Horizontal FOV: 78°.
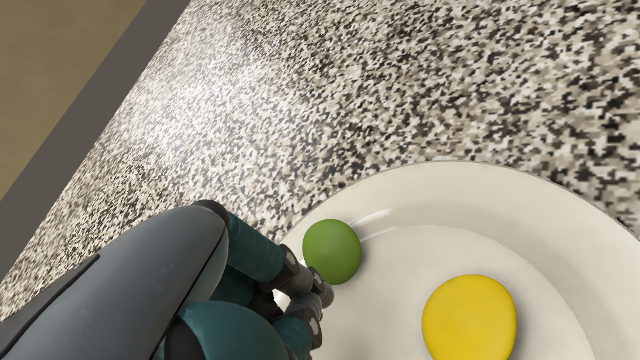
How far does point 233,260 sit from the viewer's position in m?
0.15

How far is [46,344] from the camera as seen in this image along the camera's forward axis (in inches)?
2.83

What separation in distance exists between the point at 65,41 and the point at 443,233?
6.05 meters

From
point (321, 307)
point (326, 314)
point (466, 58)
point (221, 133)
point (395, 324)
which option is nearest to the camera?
point (321, 307)

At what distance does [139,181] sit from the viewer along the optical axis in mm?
536

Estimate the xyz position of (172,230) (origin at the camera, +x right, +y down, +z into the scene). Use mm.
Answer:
(-42, 14, 113)

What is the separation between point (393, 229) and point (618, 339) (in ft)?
0.42

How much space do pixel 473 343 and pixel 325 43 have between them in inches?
14.13

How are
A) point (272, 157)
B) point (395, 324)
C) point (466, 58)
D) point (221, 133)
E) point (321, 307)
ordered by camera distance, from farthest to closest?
point (221, 133) → point (272, 157) → point (466, 58) → point (395, 324) → point (321, 307)

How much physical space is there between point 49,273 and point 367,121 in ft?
1.61

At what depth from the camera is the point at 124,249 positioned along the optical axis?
0.10m

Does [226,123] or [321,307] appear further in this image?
[226,123]

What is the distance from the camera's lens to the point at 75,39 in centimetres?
508.6

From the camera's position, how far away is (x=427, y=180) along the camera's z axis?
0.26 m

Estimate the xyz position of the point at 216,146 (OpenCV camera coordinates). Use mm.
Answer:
(-122, -40, 469)

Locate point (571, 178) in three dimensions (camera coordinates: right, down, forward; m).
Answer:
(0.143, -0.001, 0.225)

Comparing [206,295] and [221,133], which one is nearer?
[206,295]

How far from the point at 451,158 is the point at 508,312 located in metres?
0.12

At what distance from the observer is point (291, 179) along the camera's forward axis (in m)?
0.36

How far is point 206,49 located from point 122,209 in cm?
29.6

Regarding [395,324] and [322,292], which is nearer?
[322,292]

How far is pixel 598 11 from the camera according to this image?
27.3cm

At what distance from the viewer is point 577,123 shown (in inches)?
9.44
